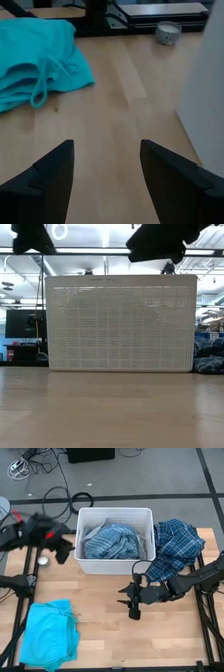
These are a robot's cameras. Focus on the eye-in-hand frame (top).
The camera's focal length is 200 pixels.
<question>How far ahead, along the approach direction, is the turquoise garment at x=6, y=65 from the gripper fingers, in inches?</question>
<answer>10.0 in</answer>
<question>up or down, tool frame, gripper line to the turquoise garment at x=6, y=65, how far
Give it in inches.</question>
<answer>0.5 in up</answer>
